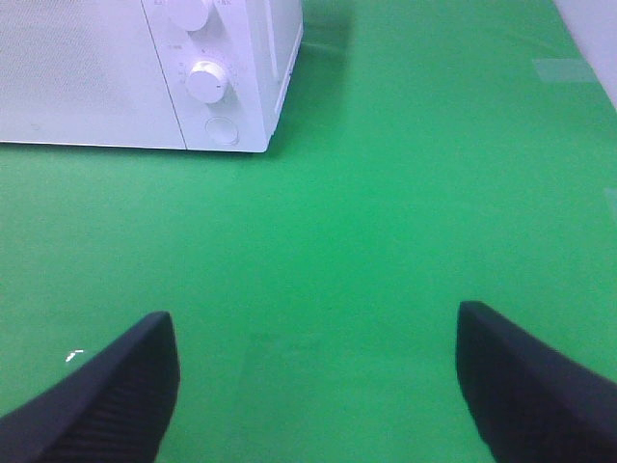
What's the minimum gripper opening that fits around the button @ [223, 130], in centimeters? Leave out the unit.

3.4

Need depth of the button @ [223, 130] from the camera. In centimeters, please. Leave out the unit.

51.1

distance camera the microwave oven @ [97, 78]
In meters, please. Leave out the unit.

0.488

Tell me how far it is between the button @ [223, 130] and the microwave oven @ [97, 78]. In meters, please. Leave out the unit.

0.132

